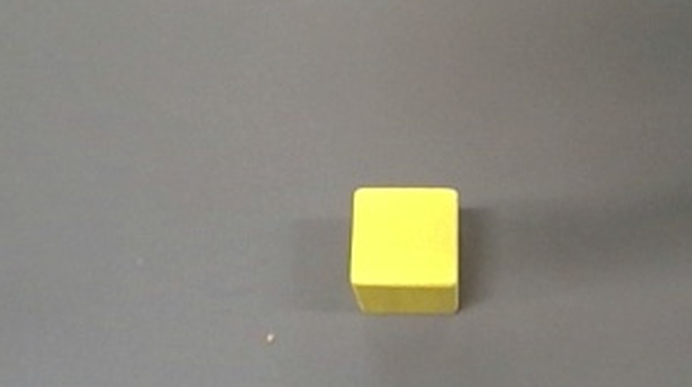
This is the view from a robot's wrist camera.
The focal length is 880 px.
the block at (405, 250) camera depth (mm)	411
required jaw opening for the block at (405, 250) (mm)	51
